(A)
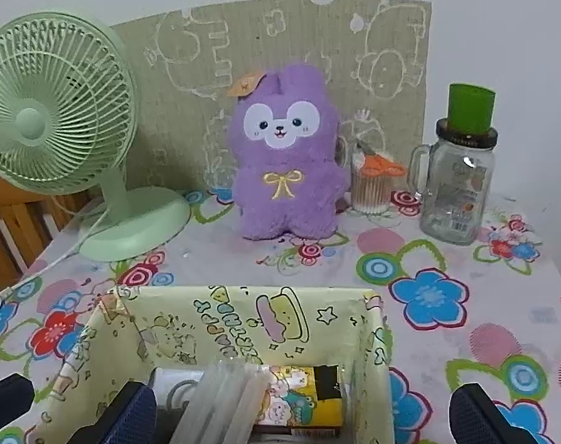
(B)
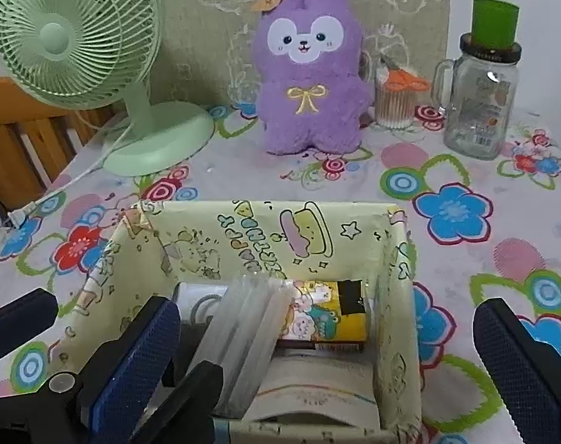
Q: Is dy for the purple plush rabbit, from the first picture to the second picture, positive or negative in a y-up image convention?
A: Positive.
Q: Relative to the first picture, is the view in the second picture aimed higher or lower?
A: Lower.
